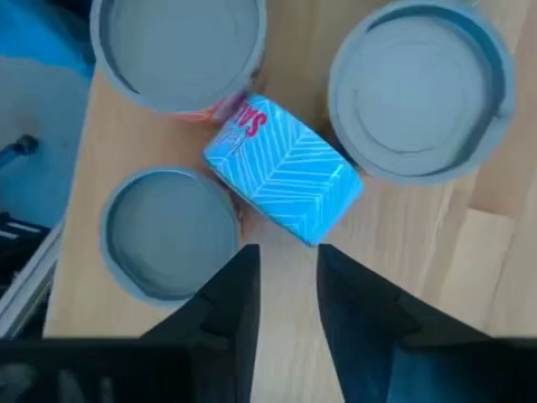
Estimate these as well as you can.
What movement along the gripper's own three axes takes its tips to the blue-and-white can at <285, 171>?

Left by 0.0 centimetres / up by 1.9 centimetres / forward by 3.2 centimetres.

